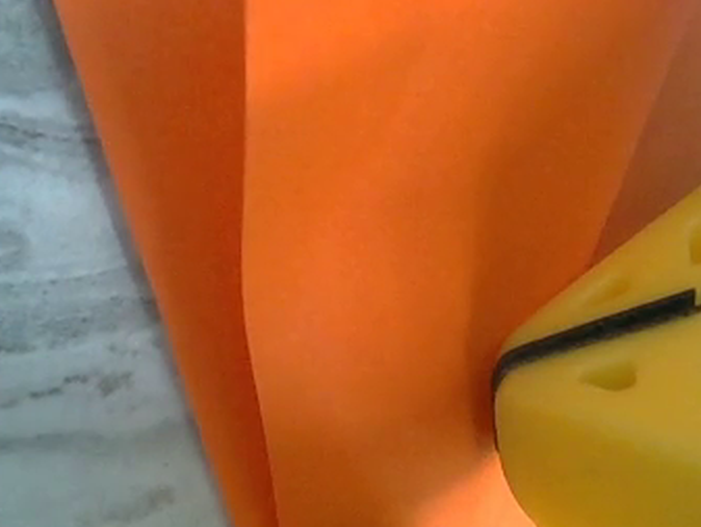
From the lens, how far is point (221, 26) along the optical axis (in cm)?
7.5

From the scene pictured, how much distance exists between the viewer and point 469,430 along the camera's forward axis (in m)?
0.094

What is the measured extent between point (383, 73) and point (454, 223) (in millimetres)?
18

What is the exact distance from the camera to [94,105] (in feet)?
0.232

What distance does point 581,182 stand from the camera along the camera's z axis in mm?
101

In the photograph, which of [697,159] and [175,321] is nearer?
[175,321]

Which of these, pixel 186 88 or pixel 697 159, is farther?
pixel 697 159

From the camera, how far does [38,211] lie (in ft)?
0.230

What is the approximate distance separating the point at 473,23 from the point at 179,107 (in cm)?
3.3

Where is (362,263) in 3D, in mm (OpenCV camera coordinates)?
(1, 0, 84)

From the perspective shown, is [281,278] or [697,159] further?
[697,159]

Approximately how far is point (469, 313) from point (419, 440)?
0.050 feet

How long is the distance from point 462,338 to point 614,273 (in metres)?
0.018

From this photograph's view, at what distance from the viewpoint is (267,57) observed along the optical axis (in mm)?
78

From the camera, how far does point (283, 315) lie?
0.266 feet

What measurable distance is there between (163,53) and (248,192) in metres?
0.015

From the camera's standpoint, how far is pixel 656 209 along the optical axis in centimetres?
10.9

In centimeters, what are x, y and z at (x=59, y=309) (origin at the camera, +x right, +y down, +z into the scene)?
(-2.5, 0.4, 7.2)

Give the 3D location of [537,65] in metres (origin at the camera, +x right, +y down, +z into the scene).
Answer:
(0.021, -0.022, 0.093)

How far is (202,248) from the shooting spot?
7.7 centimetres
